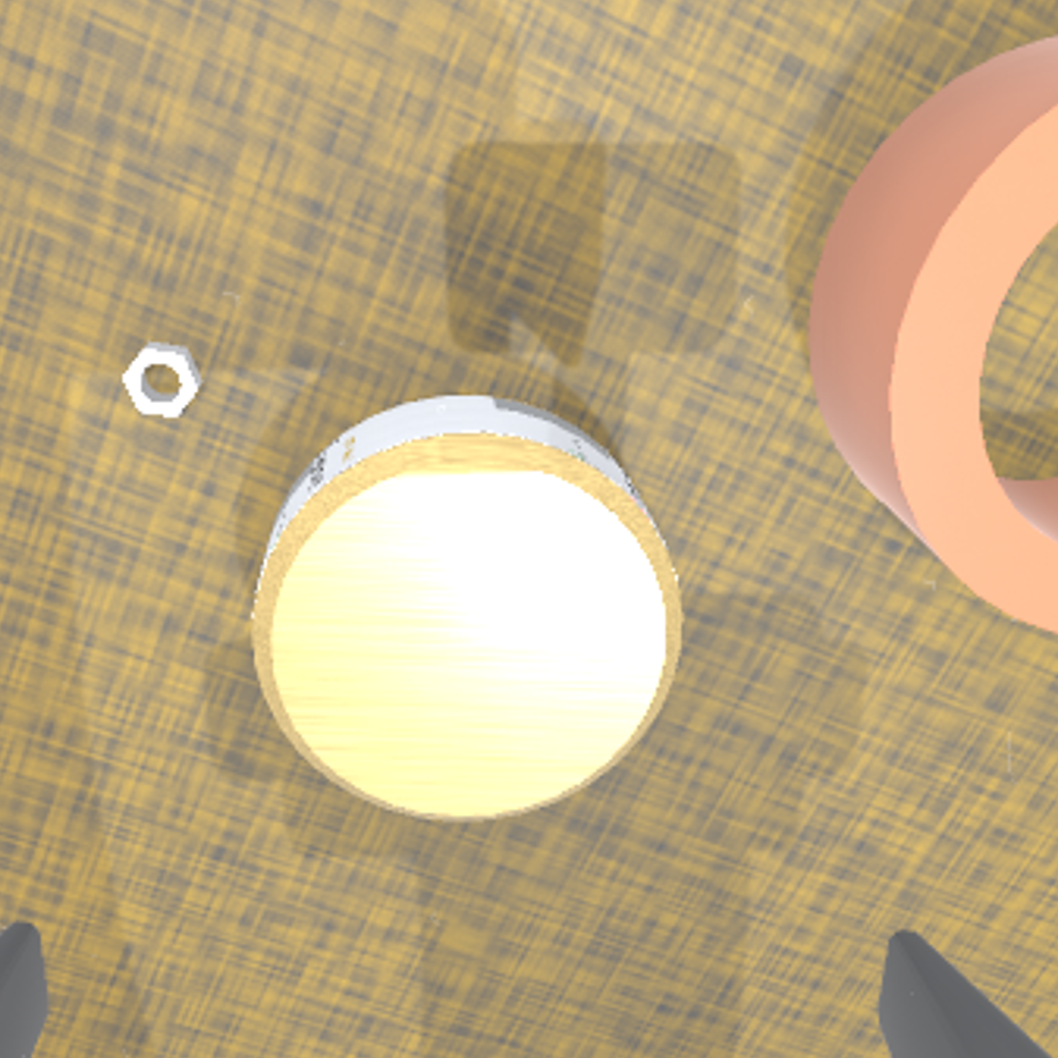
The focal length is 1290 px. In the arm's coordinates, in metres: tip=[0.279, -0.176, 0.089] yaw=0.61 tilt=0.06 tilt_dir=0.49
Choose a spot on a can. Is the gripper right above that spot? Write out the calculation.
Can: at (466, 610)
Spot straight below the gripper: (439, 609)
Error right in the image ≈ 0.006 m
Error up in the image ≈ 0.000 m
Image right, in the arm's axes = (cos(yaw), sin(yaw)) = (cos(0.61), sin(0.61)) = (0.820, 0.573)
Image up, in the arm's axes = (-sin(yaw), cos(yaw)) = (-0.573, 0.820)
Move = error right × image right + error up × image up = 0.006 × (0.820, 0.573) + 0.000 × (-0.573, 0.820) = (0.005, 0.003) m
Target = tip + move = (0.279, -0.176) + (0.005, 0.003) = (0.284, -0.173) m
Length of the move = √(0.005² + 0.003²) = 0.006 m
Lined up (within 0.02 m)? 0.006 < 0.02, so yes
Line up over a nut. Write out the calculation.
Nut: at (149, 394)
Spot straight below the gripper: (439, 609)
Error right in the image ≈ -0.057 m
Error up in the image ≈ 0.034 m
Image right, in the arm's axes = (cos(yaw), sin(yaw)) = (cos(0.61), sin(0.61)) = (0.820, 0.573)
Image up, in the arm's axes = (-sin(yaw), cos(yaw)) = (-0.573, 0.820)
Move = error right × image right + error up × image up = -0.057 × (0.820, 0.573) + 0.034 × (-0.573, 0.820) = (-0.066, -0.005) m
Target = tip + move = (0.279, -0.176) + (-0.066, -0.005) = (0.213, -0.181) m
Length of the move = √((-0.066)² + (-0.005)²) = 0.066 m
Lined up before moving (within 0.02 m)? 0.066 ≥ 0.02, so no
